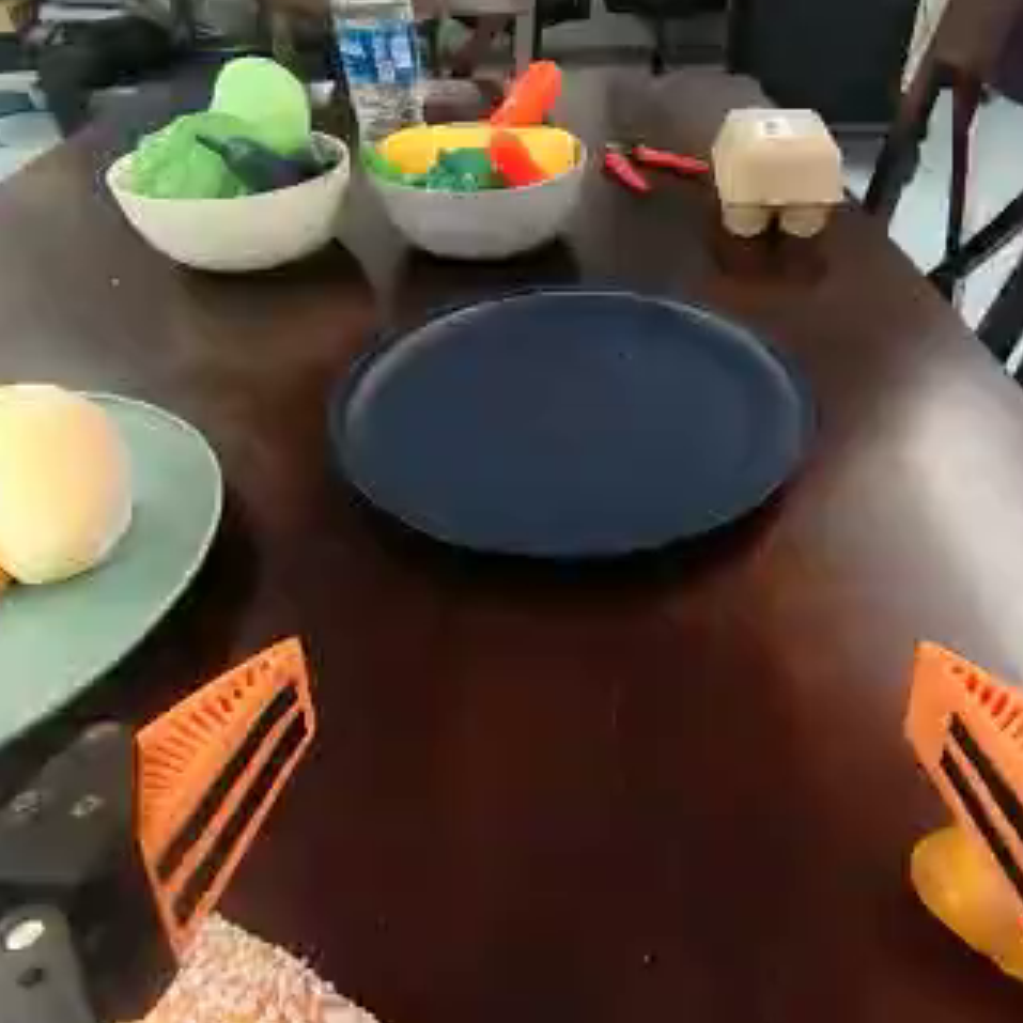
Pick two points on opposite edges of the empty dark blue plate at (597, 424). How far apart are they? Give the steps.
Actual size ≈ 24.6 cm
Edges: (331, 424), (812, 424)
Size in the image = 812 − 331 = 481 px
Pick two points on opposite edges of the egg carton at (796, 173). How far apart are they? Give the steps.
Actual size ≈ 10.1 cm
Edges: (713, 173), (845, 173)
Size in the image = 845 − 713 = 132 px
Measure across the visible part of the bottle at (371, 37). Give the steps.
Actual size ≈ 6.1 cm
Edges: (339, 43), (415, 30)
Size in the image = √((415 − 339)² + (43 − 30)²) = 77 px
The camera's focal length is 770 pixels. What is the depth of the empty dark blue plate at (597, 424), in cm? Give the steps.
Depth = focal length × actual size / size in the image = 770 × 24.6 / 481 = 39.4 cm
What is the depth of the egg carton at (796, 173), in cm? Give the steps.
Depth = focal length × actual size / size in the image = 770 × 10.1 / 132 = 58.9 cm
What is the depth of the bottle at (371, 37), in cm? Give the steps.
Depth = focal length × actual size / size in the image = 770 × 6.1 / 77 = 61.0 cm
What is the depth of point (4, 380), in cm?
44.5
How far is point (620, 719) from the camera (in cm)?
28.0
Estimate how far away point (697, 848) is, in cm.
24.5
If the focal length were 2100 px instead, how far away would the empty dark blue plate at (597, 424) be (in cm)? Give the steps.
Depth = focal length × actual size / size in the image = 2100 × 24.6 / 481 = 107.4 cm
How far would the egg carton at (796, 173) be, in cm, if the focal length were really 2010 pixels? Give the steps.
Depth = focal length × actual size / size in the image = 2010 × 10.1 / 132 = 153.8 cm
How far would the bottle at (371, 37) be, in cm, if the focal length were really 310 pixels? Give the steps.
Depth = focal length × actual size / size in the image = 310 × 6.1 / 77 = 24.6 cm
